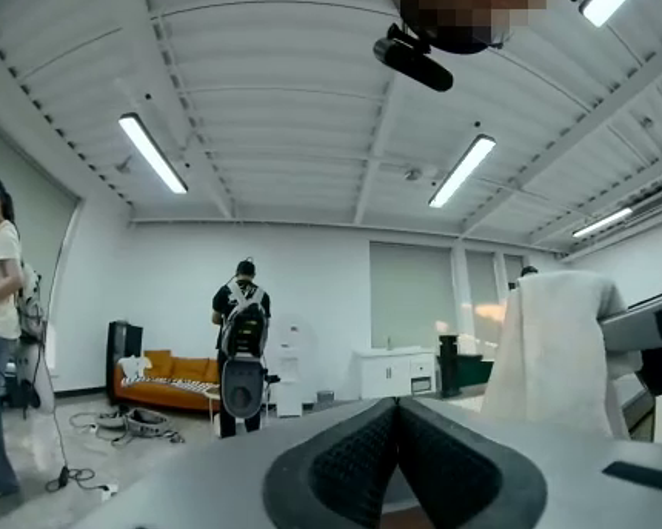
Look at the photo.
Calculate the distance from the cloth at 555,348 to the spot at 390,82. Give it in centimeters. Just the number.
228.5

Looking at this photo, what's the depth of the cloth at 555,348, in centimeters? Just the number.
9.2

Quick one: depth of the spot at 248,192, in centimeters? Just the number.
345.2

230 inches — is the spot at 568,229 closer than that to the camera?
Yes.

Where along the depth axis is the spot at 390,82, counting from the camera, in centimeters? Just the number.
168.0

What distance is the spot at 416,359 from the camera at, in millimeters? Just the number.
2861

